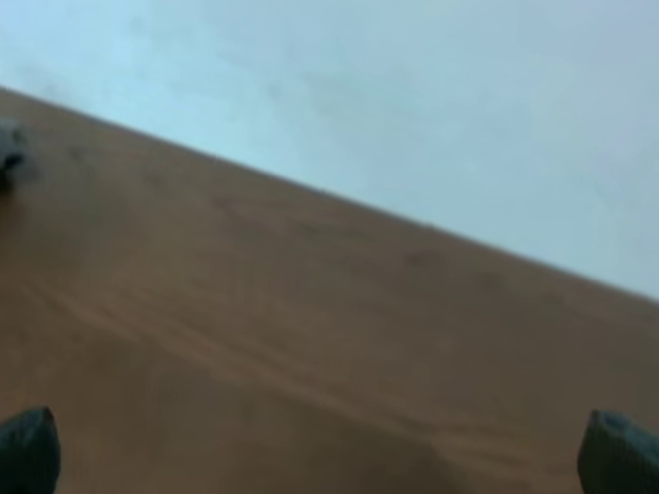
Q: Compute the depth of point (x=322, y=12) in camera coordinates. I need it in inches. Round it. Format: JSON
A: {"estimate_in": 24}
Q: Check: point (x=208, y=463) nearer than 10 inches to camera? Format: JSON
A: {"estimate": false}
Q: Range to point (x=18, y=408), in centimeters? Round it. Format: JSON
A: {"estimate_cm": 36}
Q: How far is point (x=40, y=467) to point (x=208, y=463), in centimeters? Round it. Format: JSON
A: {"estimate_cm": 29}
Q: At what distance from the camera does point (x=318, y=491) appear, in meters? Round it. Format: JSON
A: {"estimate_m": 0.36}
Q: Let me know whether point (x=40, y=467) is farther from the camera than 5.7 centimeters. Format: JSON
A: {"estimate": true}
